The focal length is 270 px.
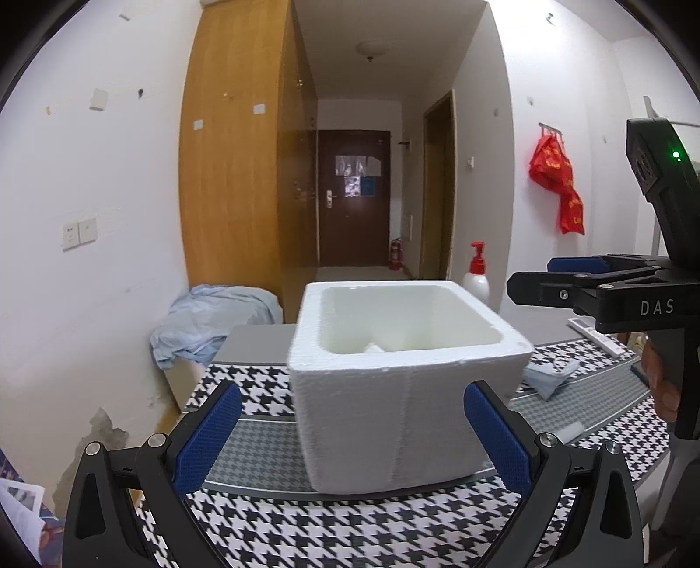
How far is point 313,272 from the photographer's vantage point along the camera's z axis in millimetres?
3278

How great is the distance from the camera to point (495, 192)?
1.378 m

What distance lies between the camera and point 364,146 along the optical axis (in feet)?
11.115

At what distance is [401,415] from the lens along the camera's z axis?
6.77 inches

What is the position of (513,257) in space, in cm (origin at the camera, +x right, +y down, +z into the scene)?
(92.3, -26.8, 133.0)

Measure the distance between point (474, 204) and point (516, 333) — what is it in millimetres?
1806

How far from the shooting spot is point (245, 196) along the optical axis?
1.252 m

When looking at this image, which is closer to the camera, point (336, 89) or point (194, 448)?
point (194, 448)

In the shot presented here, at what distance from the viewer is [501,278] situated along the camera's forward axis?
142.8 cm

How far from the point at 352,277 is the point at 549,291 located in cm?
337.6

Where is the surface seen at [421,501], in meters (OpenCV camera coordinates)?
(0.068, 0.194, 0.205)

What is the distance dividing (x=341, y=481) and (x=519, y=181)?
1.583 meters

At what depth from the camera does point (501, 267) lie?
1.426 metres

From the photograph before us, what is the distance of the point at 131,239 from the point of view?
85.1cm

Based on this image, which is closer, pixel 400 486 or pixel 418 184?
pixel 400 486

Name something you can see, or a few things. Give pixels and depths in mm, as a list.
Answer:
- box (407, 393): 165 mm
- crumpled light-blue cloth (546, 378): 316 mm

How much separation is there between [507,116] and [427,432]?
66.73 inches
